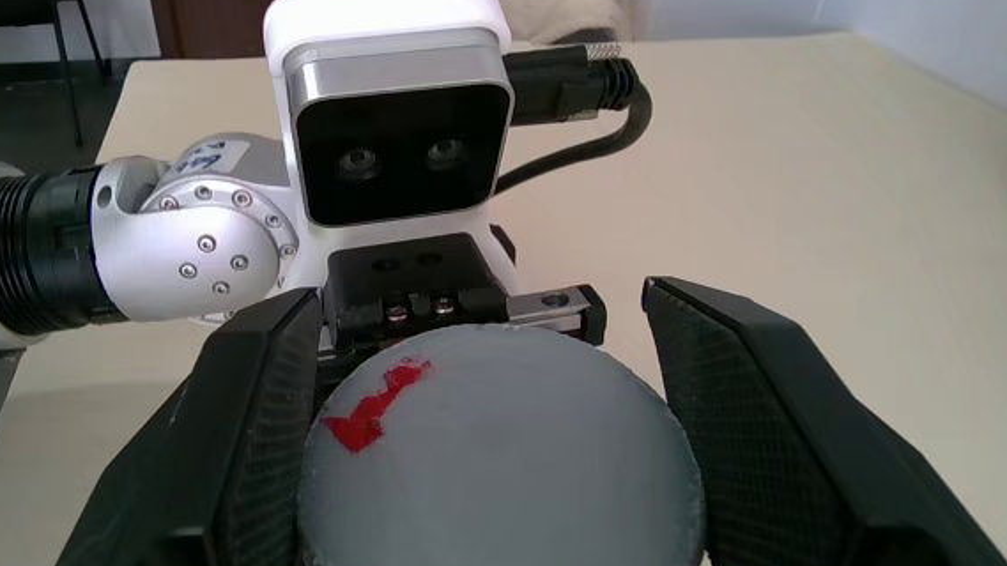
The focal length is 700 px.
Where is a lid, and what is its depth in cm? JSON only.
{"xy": [496, 478], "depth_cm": 7.6}
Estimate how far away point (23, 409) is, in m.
0.325
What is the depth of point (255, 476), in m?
0.067
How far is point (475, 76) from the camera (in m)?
0.131
